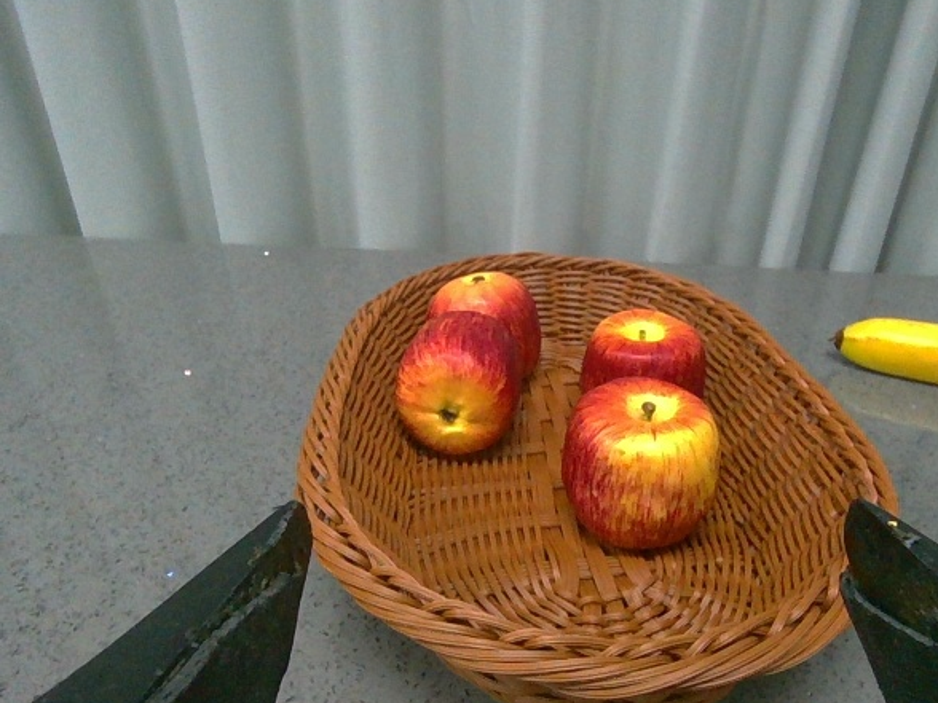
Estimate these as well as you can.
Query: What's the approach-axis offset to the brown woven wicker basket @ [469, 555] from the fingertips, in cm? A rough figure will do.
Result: 12 centimetres
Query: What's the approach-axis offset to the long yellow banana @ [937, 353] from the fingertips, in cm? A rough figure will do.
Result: 31 centimetres
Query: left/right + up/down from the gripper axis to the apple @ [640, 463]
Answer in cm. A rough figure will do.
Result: right: 4 centimetres, down: 9 centimetres
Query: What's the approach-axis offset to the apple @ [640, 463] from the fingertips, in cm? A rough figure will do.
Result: 12 centimetres
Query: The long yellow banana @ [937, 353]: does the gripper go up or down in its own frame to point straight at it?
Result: down
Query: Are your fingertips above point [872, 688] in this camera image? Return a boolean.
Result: true
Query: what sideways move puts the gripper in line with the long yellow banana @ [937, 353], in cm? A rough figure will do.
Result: right: 29 centimetres
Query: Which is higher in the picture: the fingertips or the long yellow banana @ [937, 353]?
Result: the long yellow banana @ [937, 353]
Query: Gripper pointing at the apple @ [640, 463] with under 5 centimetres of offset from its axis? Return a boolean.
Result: false
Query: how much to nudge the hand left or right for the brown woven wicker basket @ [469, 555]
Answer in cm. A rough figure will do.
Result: left: 3 centimetres
